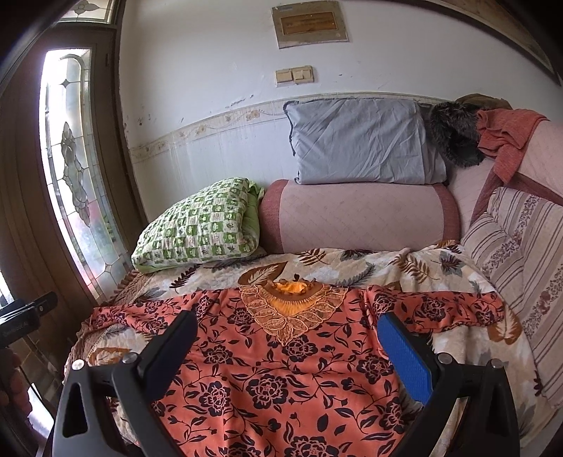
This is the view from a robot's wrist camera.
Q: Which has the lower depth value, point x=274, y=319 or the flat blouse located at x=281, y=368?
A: The flat blouse located at x=281, y=368.
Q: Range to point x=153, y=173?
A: 111.1 centimetres.
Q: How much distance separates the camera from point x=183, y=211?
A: 76.1 centimetres.
